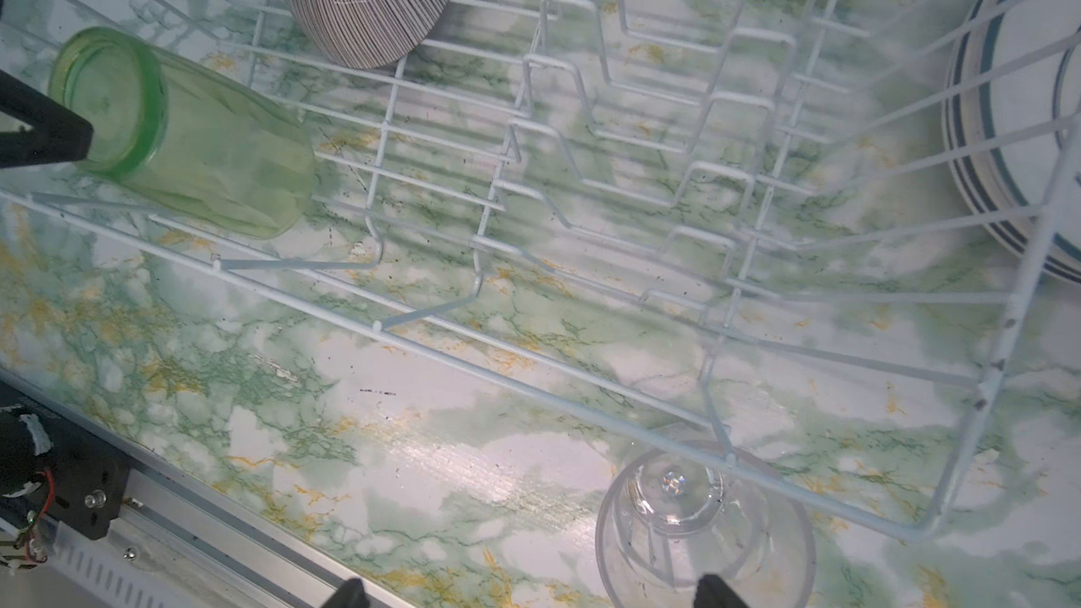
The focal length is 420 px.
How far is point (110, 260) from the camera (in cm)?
34.3
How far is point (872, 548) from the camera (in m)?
0.236
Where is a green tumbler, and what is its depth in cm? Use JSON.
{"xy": [193, 141], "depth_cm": 20.7}
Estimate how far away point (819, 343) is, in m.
0.239
